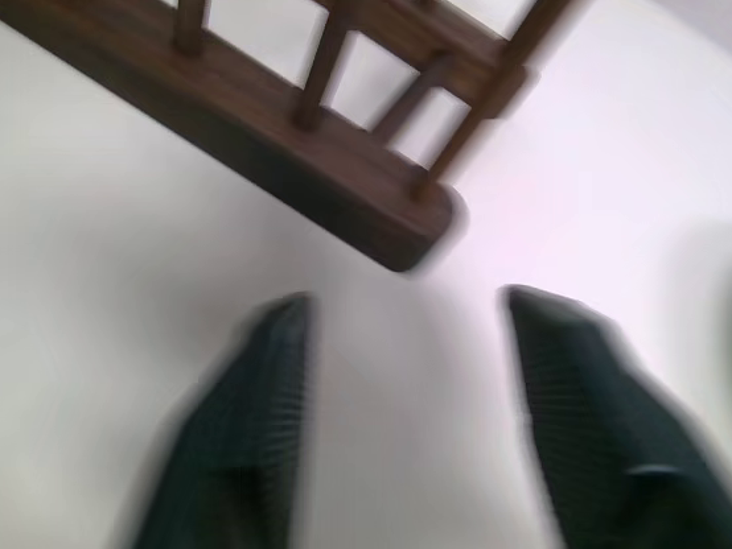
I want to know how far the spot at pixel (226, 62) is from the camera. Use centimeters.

The depth is 16.5 centimeters.

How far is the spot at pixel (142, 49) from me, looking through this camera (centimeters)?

The spot at pixel (142, 49) sits about 15.7 centimeters away.

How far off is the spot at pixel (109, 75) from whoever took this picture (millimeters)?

I'd say 162 millimeters.

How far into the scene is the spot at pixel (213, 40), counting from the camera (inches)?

Estimated at 6.5 inches.

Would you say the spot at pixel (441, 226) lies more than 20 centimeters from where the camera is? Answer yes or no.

no

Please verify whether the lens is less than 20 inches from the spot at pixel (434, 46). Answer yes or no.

yes

